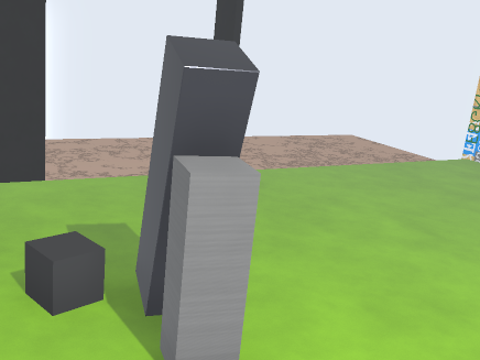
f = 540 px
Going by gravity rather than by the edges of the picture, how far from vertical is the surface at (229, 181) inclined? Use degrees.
0

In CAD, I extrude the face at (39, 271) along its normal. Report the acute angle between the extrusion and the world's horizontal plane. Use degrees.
0

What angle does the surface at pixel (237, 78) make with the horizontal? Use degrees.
73

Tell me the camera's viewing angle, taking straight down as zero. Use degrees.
75

